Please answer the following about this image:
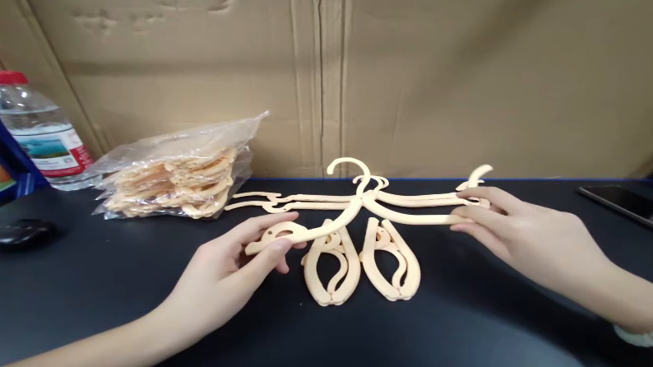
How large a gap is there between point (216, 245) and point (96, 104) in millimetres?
426

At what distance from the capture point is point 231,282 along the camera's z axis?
0.200 m

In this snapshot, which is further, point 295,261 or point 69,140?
point 69,140

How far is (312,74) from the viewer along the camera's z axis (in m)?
0.379

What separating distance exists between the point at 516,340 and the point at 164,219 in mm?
416

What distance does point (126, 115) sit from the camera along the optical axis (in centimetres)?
43.1

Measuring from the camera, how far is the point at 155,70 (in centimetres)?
38.9

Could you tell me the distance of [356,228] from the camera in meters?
0.334

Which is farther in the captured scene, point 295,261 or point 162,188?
point 162,188

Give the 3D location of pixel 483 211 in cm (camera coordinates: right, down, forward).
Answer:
(14.7, 3.5, 24.9)

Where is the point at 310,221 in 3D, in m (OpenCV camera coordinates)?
(-0.023, 0.071, 0.378)

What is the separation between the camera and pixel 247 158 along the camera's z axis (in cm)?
44.4

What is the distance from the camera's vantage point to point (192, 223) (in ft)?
1.172

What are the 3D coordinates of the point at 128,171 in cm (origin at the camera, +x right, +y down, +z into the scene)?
(-24.4, -2.1, 32.3)

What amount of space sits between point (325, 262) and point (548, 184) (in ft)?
1.513

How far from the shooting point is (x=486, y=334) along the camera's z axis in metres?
0.226

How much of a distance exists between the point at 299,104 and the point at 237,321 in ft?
1.214

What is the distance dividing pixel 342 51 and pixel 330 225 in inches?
12.18

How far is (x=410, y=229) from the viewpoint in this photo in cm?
33.9

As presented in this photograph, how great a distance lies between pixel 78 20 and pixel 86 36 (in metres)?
0.025
